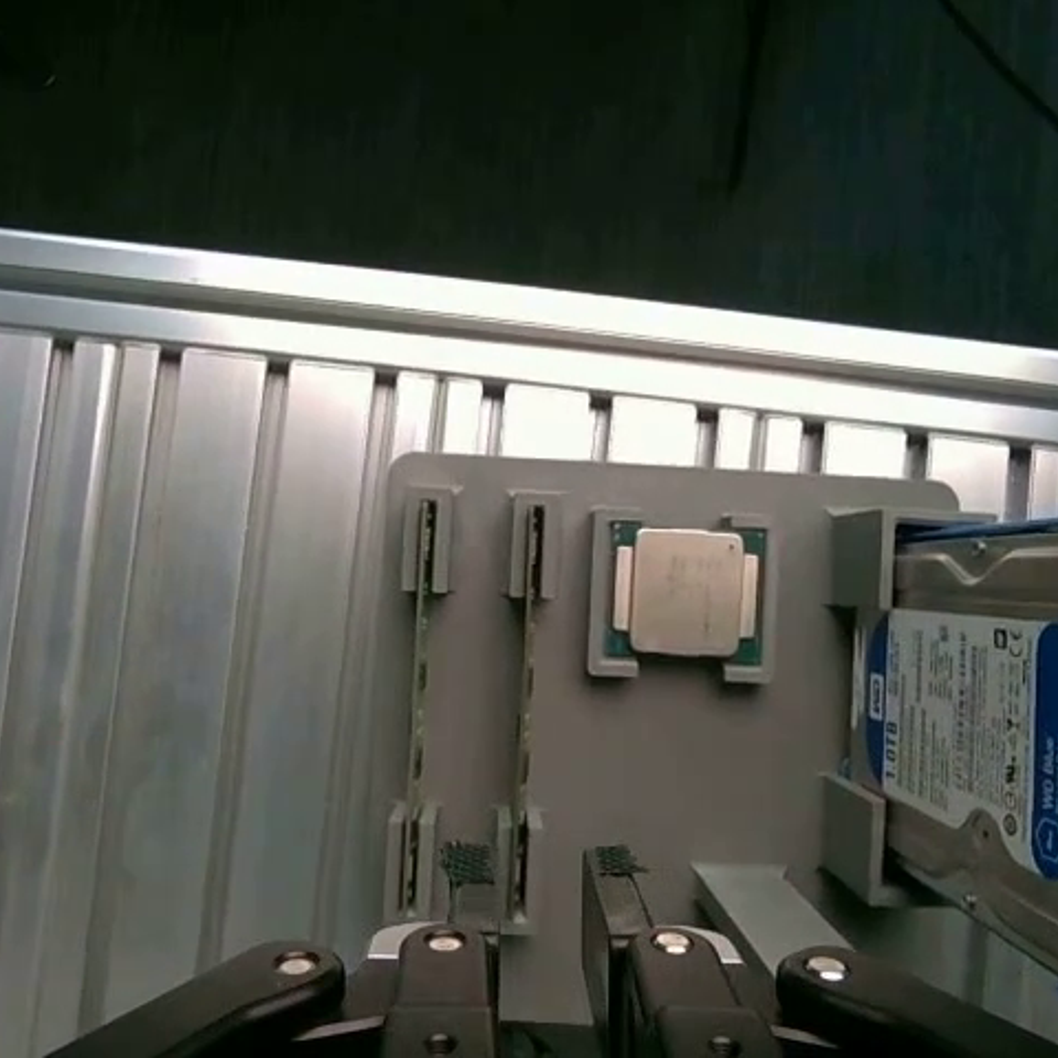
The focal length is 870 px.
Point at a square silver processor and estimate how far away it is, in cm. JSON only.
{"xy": [688, 571], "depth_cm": 29.7}
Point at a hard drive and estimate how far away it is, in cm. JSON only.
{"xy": [1021, 699], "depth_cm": 21.2}
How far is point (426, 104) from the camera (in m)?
1.188
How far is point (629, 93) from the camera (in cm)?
120.4
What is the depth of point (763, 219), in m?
1.199
